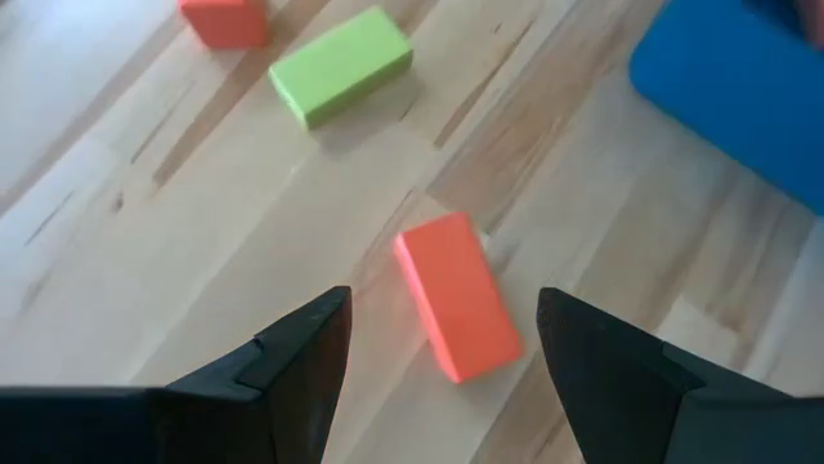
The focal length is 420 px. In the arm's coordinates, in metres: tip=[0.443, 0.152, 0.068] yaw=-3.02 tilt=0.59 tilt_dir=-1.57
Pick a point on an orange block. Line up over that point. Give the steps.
Orange block: pixel (456, 313)
Going straight down, the gripper lands at: (433, 316)
Offset right in the picture ≈ 0.008 m
Offset up in the picture ≈ 0.001 m
Picture right, in the arm's axes = (cos(yaw), sin(yaw)) = (cos(-3.02), sin(-3.02)) = (-0.993, -0.121)
Picture up, in the arm's axes = (-sin(yaw), cos(yaw)) = (0.121, -0.993)
Move = offset right × picture right + offset up × picture up = 0.008 × (-0.993, -0.121) + 0.001 × (0.121, -0.993) = (-0.008, -0.002) m
New position = tip + move = (0.443, 0.152) + (-0.008, -0.002) = (0.435, 0.150) m
Length of the move = √((-0.008)² + (-0.002)²) = 0.008 m
Already lined up (within 0.02 m)? 0.008 < 0.02, so yes
